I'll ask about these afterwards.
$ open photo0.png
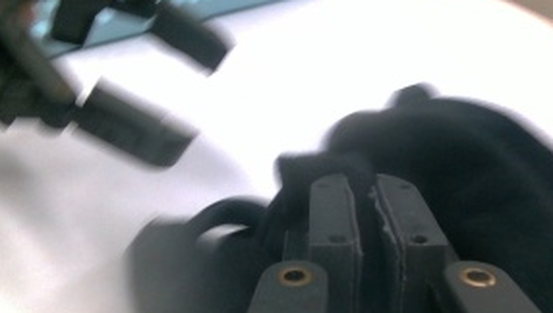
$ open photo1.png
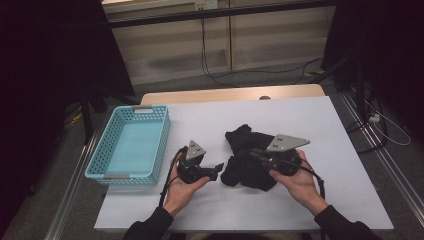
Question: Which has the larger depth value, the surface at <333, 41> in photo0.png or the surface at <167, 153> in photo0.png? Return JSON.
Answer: {"answer": "surface at <333, 41> in photo0.png"}

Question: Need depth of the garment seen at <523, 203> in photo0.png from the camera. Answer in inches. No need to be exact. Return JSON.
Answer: {"answer_in": 5}

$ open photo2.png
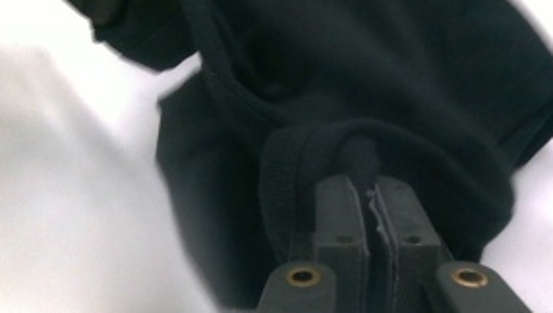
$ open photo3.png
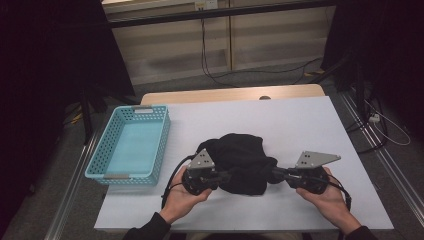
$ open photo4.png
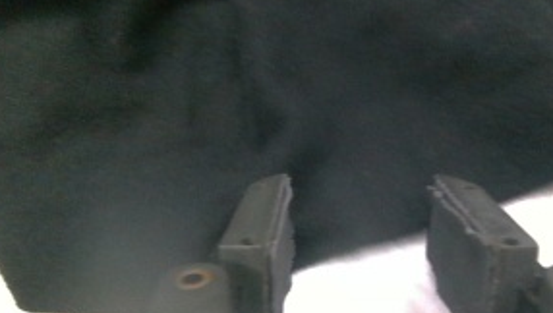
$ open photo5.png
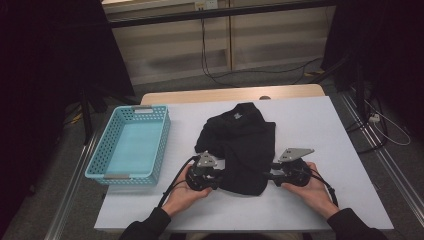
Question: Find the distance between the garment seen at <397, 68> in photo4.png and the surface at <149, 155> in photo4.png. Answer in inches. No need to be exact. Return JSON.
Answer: {"answer_in": 3}

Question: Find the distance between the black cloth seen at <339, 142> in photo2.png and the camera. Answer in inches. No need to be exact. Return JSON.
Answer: {"answer_in": 4}

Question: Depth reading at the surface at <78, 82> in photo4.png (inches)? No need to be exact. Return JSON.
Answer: {"answer_in": 5}

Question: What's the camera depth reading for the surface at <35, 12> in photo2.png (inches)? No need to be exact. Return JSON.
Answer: {"answer_in": 14}

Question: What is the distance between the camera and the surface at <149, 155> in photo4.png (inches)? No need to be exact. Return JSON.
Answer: {"answer_in": 4}

